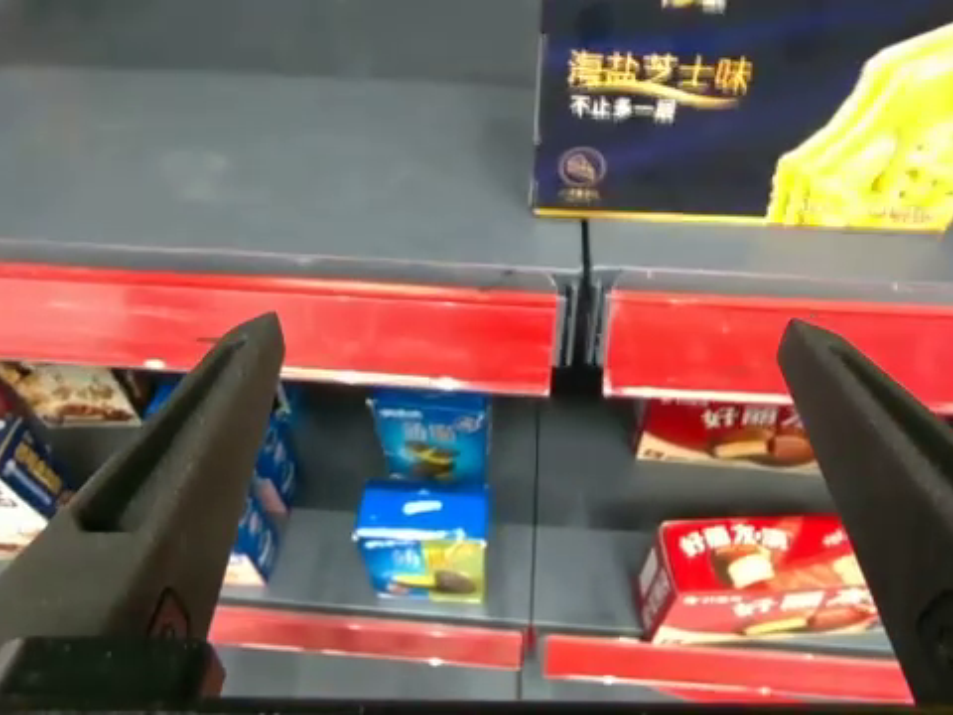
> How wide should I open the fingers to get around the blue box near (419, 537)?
The blue box near (419, 537): about 9.6 cm.
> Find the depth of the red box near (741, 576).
Close to 46.8 cm.
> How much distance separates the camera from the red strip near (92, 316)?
It's 25.4 cm away.
